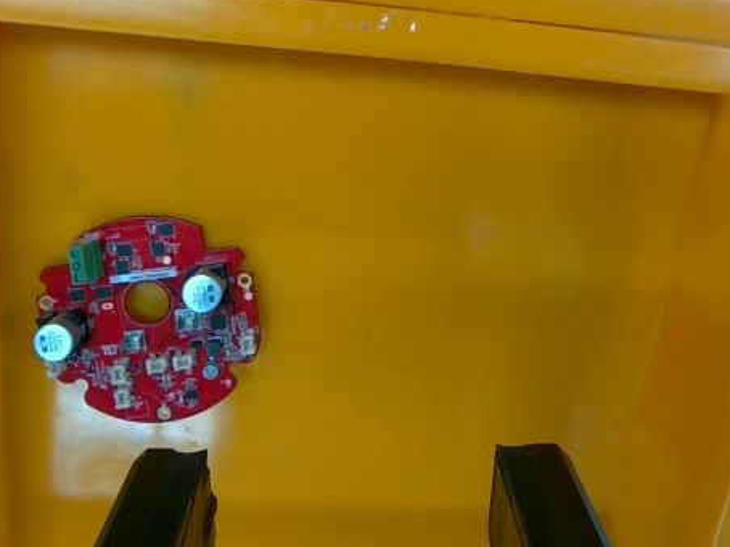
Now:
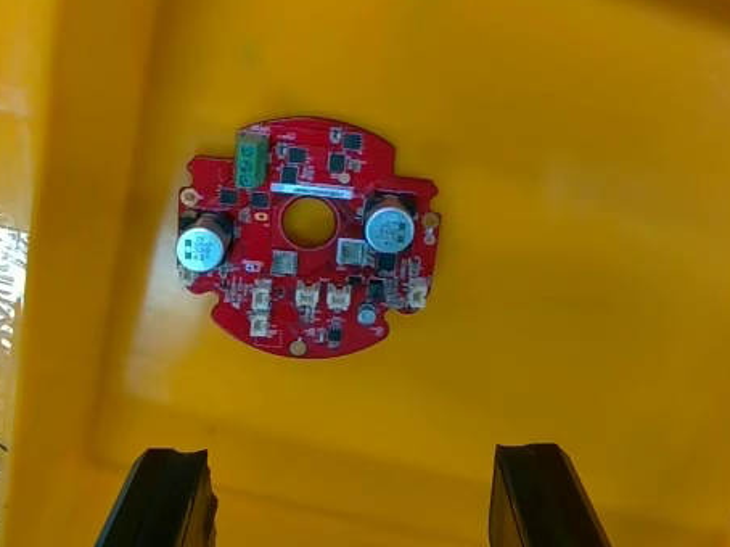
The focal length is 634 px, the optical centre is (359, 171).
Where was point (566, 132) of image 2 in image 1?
[334, 186]
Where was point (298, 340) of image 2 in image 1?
[162, 405]
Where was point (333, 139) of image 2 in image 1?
[150, 230]
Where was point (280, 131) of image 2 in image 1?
[107, 233]
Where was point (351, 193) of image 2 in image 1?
[175, 271]
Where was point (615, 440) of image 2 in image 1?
[476, 441]
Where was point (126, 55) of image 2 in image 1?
out of view
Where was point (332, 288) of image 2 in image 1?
[177, 354]
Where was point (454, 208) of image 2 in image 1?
[266, 266]
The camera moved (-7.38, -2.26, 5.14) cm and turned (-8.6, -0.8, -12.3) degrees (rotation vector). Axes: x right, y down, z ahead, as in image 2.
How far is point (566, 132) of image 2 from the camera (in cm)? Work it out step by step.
Same point in image 1: (334, 186)
Lens distortion: small
Without the rotation = (334, 186) rotated by (8.6, 0.8, 12.3) degrees = (350, 86)
Disparity in x = 350 - 566 = -216 px
Pixels from centre = 350 - 359 = -9 px
Depth = (focal length * move right - pixels from centre * move ahead) / disparity = (634 * (-7.38) - (-9) * 5.14) / (-216) = (-4678.92 - (-46.26)) / (-216) = -4632.66 / (-216) = 21.4 cm
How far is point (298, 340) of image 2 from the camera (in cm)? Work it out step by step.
Same point in image 1: (162, 405)
Lens distortion: small
Without the rotation = (162, 405) rotated by (8.6, 0.8, 12.3) degrees = (145, 258)
Disparity in x = 145 - 298 = -153 px
Pixels from centre = 145 - 359 = -214 px
Depth = (focal length * move right - pixels from centre * move ahead) / disparity = (634 * (-7.38) - (-214) * 5.14) / (-153) = (-4678.92 - (-1099.96)) / (-153) = -3578.96 / (-153) = 23.4 cm
